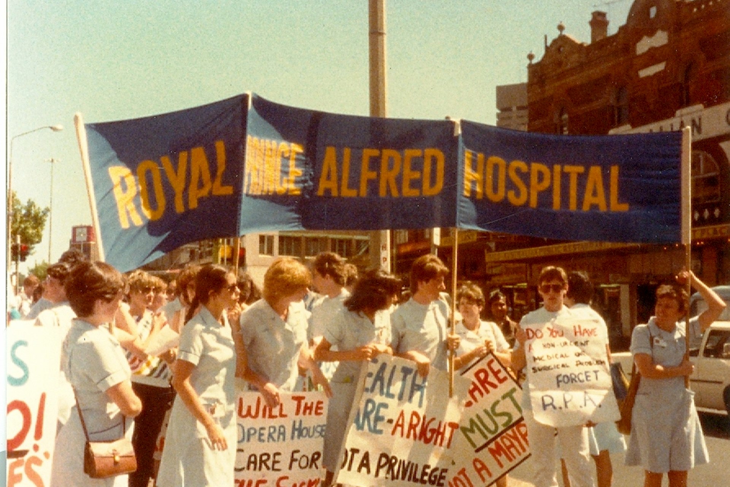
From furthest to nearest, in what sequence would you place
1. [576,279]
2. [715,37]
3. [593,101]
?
[593,101] > [715,37] > [576,279]

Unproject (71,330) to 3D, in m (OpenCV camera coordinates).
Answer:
(-1.44, 0.42, 4.29)

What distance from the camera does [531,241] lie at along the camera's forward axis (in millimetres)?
33625

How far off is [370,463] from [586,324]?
1905mm

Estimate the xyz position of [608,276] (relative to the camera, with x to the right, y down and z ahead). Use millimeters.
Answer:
(8075, 1101, 29016)

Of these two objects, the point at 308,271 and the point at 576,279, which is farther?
the point at 576,279

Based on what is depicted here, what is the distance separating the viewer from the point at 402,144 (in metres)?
6.46

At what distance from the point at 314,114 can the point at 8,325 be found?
266 centimetres

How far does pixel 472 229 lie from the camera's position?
6340 mm

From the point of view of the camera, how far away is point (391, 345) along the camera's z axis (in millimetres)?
6449

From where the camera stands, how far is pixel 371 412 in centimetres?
626

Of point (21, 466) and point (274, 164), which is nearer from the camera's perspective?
point (21, 466)

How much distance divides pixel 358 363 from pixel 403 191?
130cm

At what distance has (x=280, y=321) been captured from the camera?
564 cm

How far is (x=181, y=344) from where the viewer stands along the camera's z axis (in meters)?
4.83

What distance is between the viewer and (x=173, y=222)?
577cm

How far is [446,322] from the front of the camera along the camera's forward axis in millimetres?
6738

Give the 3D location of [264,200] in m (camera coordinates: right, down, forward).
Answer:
(-0.69, -0.29, 5.99)

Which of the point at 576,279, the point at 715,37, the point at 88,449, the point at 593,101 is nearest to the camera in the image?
the point at 88,449

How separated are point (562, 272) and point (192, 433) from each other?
117 inches

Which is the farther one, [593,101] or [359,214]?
[593,101]

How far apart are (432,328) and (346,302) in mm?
688

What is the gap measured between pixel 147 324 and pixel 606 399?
12.2ft
